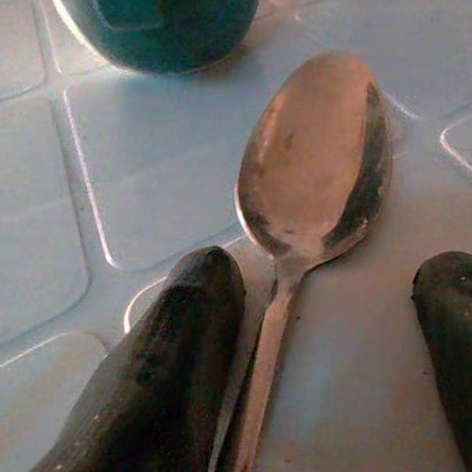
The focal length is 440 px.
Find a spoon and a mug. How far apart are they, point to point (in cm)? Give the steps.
Spoon: pixel (315, 169), depth: about 12.3 cm
Mug: pixel (157, 32), depth: about 13.5 cm
Offset in the image plane: about 6.5 cm
Depth offset = 13.5 - 12.3 = 1.2 cm
Total distance = sqrt(offset in the image plane^2 + depth offset^2) = sqrt(6.5^2 + 1.2^2) = 6.6 cm
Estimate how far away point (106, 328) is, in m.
0.099
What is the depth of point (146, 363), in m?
0.063
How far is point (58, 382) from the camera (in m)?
0.092
